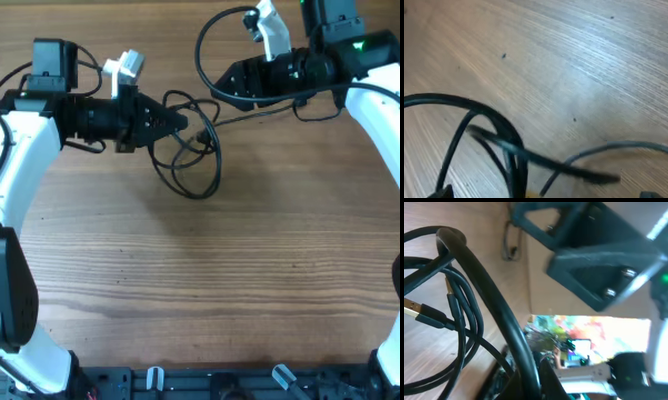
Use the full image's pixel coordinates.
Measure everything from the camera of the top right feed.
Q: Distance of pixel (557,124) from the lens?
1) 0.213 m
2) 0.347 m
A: 2
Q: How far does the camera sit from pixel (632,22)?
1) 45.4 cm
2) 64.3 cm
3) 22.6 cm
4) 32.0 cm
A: 4
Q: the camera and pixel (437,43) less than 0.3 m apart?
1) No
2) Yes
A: 1
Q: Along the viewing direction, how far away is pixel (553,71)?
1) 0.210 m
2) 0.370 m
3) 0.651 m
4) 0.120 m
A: 2
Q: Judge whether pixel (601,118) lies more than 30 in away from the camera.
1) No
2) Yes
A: 1
